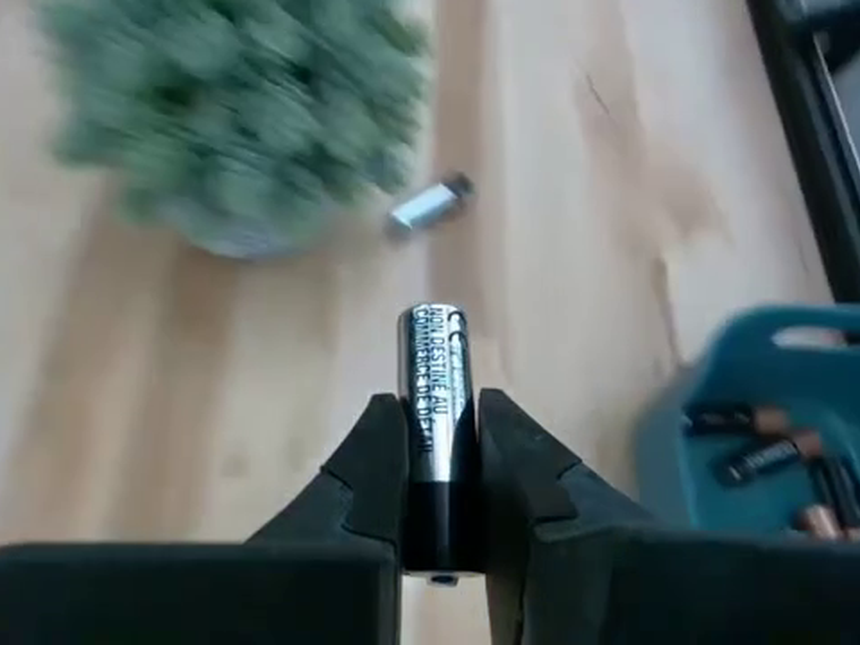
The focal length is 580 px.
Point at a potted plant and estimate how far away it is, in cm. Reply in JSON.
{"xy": [242, 99], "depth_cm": 18.9}
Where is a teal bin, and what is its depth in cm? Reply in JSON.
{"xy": [848, 387], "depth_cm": 25.8}
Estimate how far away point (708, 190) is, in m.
0.337
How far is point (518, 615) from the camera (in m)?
0.069
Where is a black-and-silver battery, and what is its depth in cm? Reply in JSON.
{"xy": [434, 387], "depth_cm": 10.0}
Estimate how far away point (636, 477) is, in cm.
26.6
